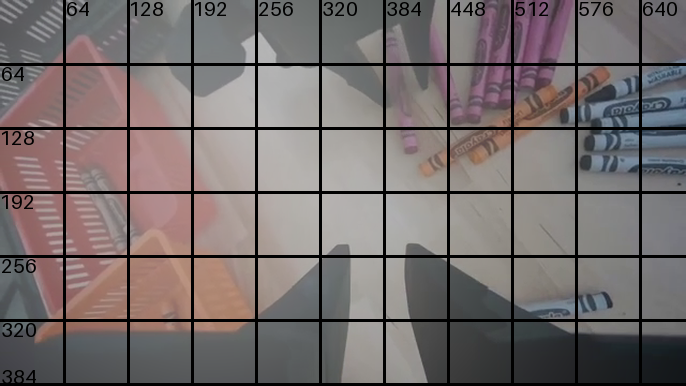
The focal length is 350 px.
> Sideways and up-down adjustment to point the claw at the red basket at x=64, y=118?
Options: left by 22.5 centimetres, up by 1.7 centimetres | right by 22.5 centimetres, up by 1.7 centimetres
left by 22.5 centimetres, up by 1.7 centimetres
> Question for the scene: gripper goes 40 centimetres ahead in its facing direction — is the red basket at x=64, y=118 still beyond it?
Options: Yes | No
No
